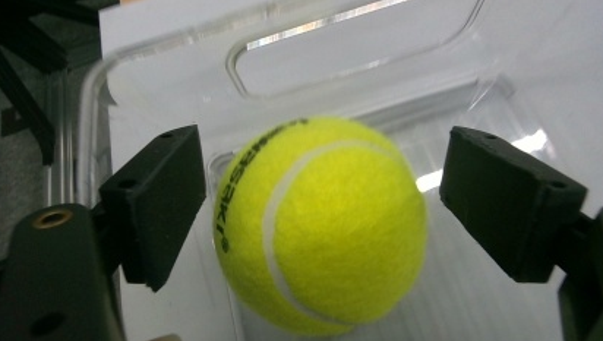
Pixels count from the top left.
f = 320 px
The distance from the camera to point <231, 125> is 6.4 in.
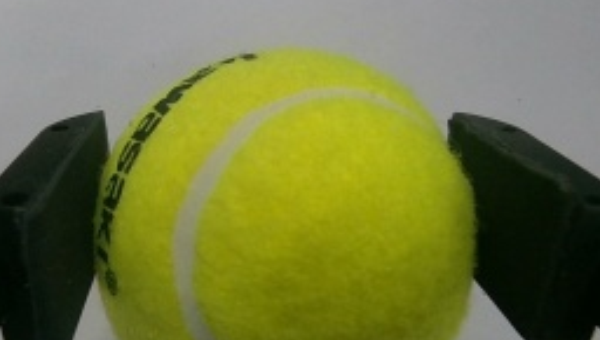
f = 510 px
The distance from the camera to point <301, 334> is 2.4 in.
